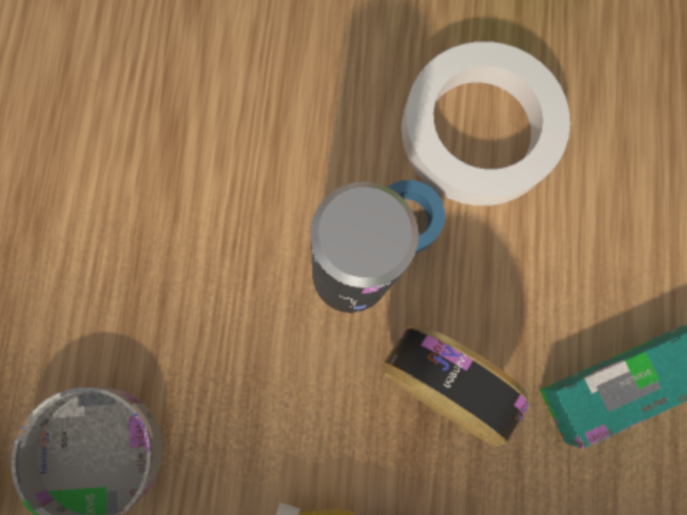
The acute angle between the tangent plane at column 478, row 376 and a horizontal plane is 2°.
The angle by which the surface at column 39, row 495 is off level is 88°.
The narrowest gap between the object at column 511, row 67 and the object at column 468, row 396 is 10.0 cm.
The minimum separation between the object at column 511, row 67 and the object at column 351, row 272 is 6.0 cm.
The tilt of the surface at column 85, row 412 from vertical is 90°.
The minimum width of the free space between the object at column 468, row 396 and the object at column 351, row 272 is 2.4 cm.
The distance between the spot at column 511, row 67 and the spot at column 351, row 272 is 23.1 cm.
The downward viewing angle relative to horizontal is 79°.
